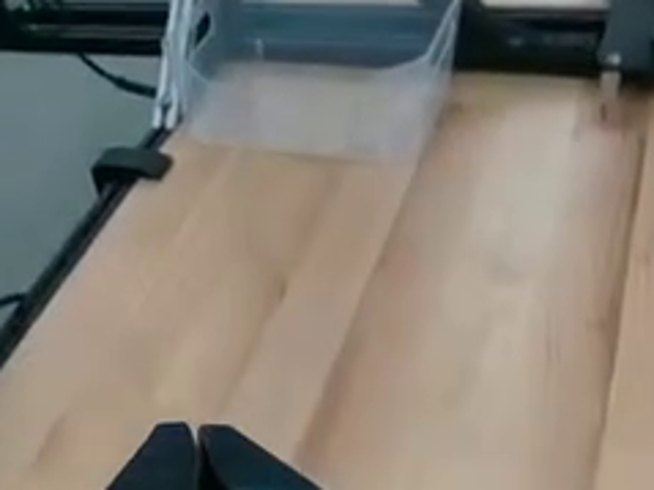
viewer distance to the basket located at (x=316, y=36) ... 77 cm.
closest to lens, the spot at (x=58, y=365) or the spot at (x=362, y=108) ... The spot at (x=58, y=365).
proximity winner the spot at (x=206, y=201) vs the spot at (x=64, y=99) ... The spot at (x=206, y=201).
